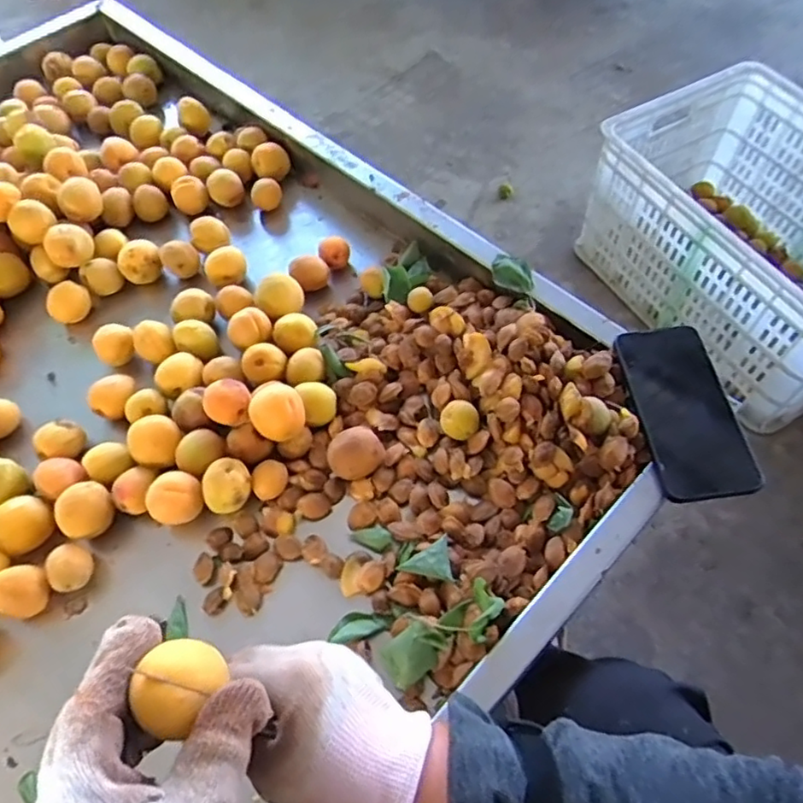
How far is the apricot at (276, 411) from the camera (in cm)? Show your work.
Edges: (276, 381), (276, 442)
Real size ≈ 5.4 cm
Apparent size = 442 - 381 = 61 px
Focal length ≈ 620 px
Distance = focal length × real size / apparent size = 620 × 5.4 / 61 = 54.9 cm
